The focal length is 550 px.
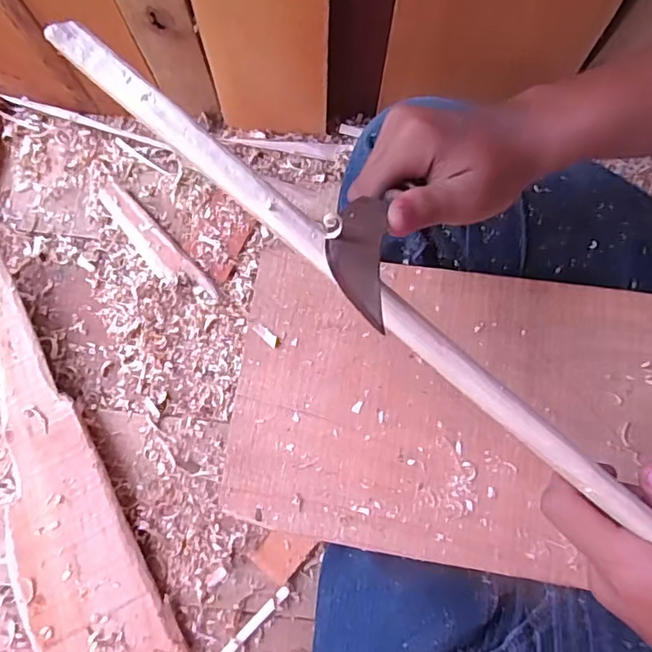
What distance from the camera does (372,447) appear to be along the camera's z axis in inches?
15.29

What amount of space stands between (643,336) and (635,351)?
12 millimetres

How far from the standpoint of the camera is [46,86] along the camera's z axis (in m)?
0.579

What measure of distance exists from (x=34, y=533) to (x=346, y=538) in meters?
0.335

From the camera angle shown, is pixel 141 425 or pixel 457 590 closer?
pixel 457 590

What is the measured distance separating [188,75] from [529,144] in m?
0.395

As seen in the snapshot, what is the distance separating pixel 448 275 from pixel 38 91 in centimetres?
50.1

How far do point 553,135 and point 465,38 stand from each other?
0.193 metres

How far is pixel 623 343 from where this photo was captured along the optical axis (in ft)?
1.287

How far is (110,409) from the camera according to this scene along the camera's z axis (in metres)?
0.584

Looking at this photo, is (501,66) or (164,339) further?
(164,339)

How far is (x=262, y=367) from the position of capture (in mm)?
403

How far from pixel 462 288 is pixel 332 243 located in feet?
0.681

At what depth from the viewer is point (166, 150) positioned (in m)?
0.612

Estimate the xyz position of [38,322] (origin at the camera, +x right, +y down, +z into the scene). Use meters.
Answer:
(-0.315, -0.004, 0.602)

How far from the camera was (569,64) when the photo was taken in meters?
0.449

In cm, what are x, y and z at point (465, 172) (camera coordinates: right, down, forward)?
(7.0, -7.7, 27.4)

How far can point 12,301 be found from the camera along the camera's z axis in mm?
564

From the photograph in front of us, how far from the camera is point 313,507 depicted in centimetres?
38.3

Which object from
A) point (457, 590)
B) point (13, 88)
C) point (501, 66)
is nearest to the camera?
point (457, 590)

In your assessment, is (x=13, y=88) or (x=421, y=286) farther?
(x=13, y=88)

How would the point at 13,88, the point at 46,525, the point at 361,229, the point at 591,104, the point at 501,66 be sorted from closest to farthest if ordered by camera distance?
1. the point at 361,229
2. the point at 591,104
3. the point at 501,66
4. the point at 46,525
5. the point at 13,88

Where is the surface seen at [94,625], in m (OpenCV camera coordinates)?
(-0.217, 0.279, 0.530)
